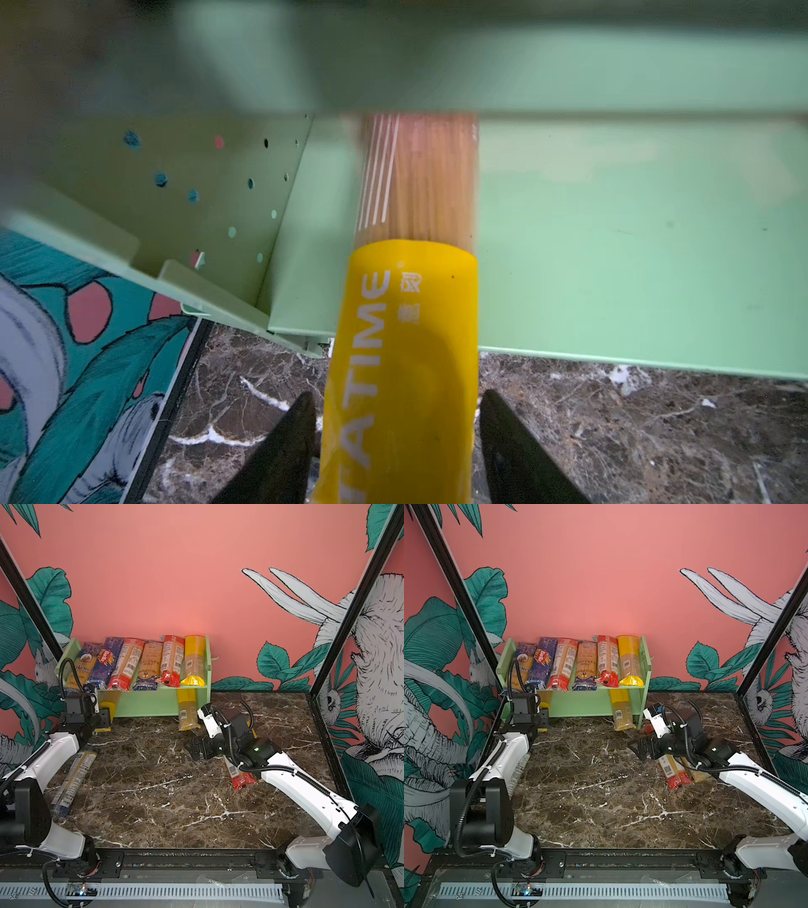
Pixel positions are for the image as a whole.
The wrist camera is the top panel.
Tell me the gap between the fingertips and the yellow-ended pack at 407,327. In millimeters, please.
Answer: It's 25 mm.
